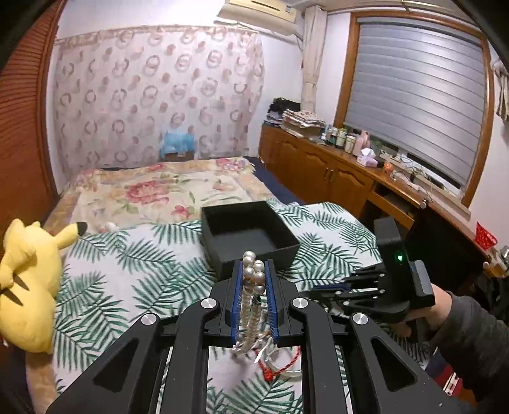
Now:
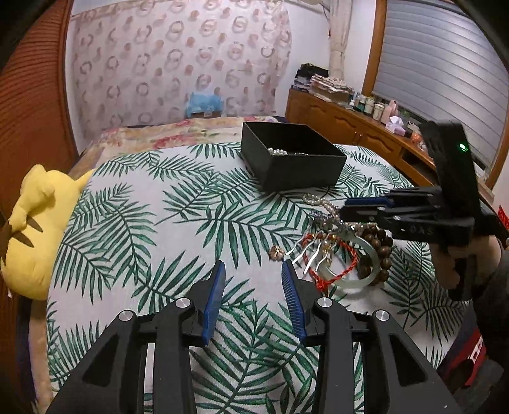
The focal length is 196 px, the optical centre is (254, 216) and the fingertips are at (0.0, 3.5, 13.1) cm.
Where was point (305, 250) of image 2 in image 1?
[256, 343]
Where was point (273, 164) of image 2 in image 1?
[224, 264]
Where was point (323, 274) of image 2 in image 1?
[270, 366]
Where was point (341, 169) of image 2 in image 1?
[298, 248]
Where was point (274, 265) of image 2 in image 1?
[227, 358]
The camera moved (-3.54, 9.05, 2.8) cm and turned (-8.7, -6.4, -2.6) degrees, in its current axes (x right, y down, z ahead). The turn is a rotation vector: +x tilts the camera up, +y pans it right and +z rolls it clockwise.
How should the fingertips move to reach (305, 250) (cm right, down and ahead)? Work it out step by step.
Same point in image 1: (256, 343)
Lens distortion: too large to triangulate
Depth ~ 20.2 cm
Right of the camera ~ 5.5 cm
Down from the camera ~ 3.6 cm
Offset = (right, down, depth) - fingertips = (5.5, 3.6, 20.2) - (0.0, 3.5, 13.1) = (5.5, 0.1, 7.1) cm
Between the fingers? no
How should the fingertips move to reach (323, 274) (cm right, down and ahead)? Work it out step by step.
Same point in image 1: (270, 366)
Lens distortion: too large to triangulate
Depth ~ 17.9 cm
Right of the camera ~ 6.8 cm
Down from the camera ~ 5.6 cm
Offset = (right, down, depth) - fingertips = (6.8, 5.6, 17.9) - (0.0, 3.5, 13.1) = (6.8, 2.1, 4.8) cm
Between the fingers? no
